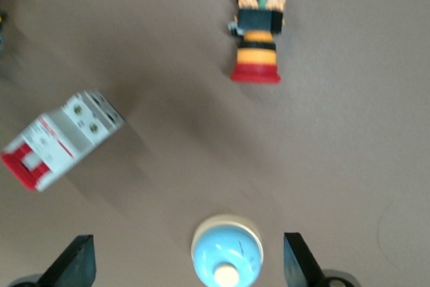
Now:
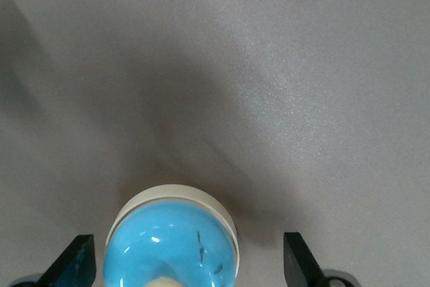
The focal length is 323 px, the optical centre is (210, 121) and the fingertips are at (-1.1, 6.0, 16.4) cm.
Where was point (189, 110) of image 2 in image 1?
[230, 174]
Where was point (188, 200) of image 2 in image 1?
[233, 225]
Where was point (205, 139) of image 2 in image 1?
[239, 189]
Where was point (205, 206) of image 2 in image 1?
[242, 228]
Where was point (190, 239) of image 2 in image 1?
[236, 245]
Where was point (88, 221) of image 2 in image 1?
[181, 238]
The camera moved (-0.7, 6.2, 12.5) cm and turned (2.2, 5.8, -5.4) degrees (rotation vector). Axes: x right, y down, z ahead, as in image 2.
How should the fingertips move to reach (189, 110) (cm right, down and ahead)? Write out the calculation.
Same point in image 1: (230, 174)
Lens distortion: small
Without the rotation = (230, 174) rotated by (-2.2, -5.8, 5.4) degrees = (192, 187)
Disparity in y = 187 − 110 = 77 px
Pixels from centre = 187 − 121 = 66 px
Depth = (focal length × move down − pixels from centre × move ahead) / disparity = (323 × 6.2 − 66 × 12.5) / 77 = (2002.6 − 825) / 77 = 1177.6 / 77 = 15.3 cm
Right of the camera = (x − centre x) × depth / focal length = (189 − 210) × 15.3 / 323 = -1.0 cm
Down from the camera = (y − centre y) × depth / focal length = (110 − 121) × 15.3 / 323 = -0.5 cm
From the fingertips = (right, down, depth) − fingertips = (-1.0, -0.5, 15.3) − (-1.1, 6.0, 16.4) = (0.1, -6.5, -1.1) cm
If I closed now, would that point be between the fingertips? no
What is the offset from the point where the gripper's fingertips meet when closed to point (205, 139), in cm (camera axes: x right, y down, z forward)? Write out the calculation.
Same point in image 1: (239, 189)
Lens distortion: small
Without the rotation = (239, 189) rotated by (-2.2, -5.8, 5.4) degrees = (199, 203)
Disparity in y = 203 − 139 = 64 px
Pixels from centre = 203 − 121 = 82 px
Depth = (focal length × move down − pixels from centre × move ahead) / disparity = (323 × 6.2 − 82 × 12.5) / 64 = (2002.6 − 1025) / 64 = 977.6 / 64 = 15.3 cm
Right of the camera = (x − centre x) × depth / focal length = (205 − 210) × 15.3 / 323 = -0.2 cm
Down from the camera = (y − centre y) × depth / focal length = (139 − 121) × 15.3 / 323 = 0.9 cm
From the fingertips = (right, down, depth) − fingertips = (-0.2, 0.9, 15.3) − (-1.1, 6.0, 16.4) = (0.9, -5.1, -1.1) cm
If I closed now, would that point be between the fingertips? no
